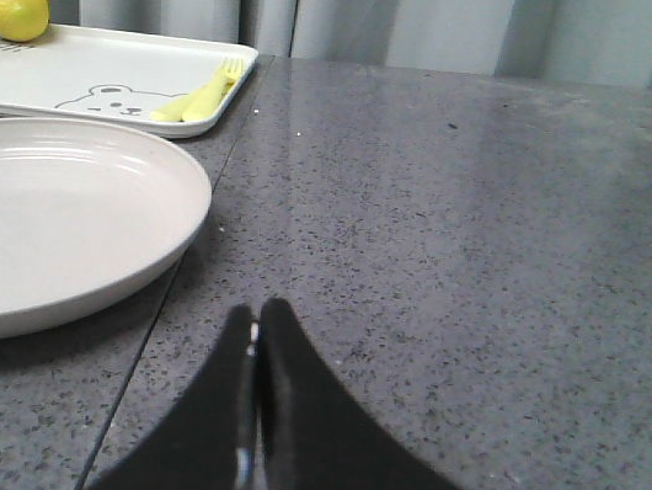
- the yellow fork located at (198,99) left or right of hand: Left
- the wide off-white plate located at (12,220) from gripper fingertips: 0.230m
